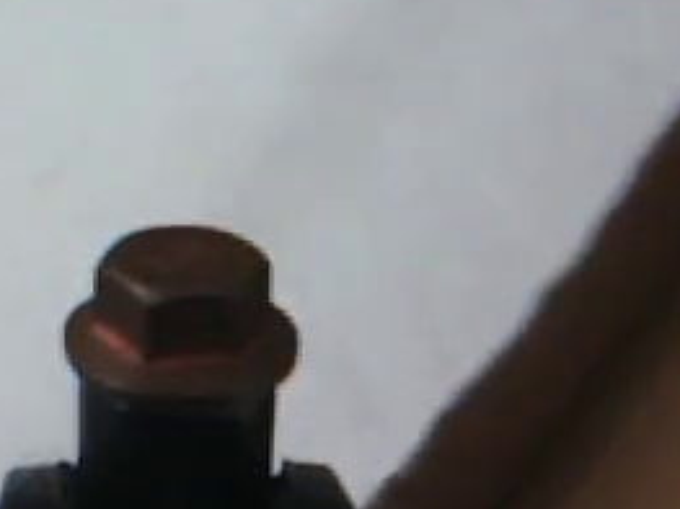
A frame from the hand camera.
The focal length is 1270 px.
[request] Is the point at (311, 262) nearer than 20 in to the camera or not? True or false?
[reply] True.
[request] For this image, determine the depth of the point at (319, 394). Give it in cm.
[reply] I'd say 29.3 cm.
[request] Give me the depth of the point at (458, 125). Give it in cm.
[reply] The point at (458, 125) sits about 31.5 cm away.
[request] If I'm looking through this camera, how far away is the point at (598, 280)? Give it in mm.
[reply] Looks like 273 mm.
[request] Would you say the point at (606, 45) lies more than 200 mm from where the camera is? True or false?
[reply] True.
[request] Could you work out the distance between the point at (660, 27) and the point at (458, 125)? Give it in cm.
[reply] I get 5.1 cm.
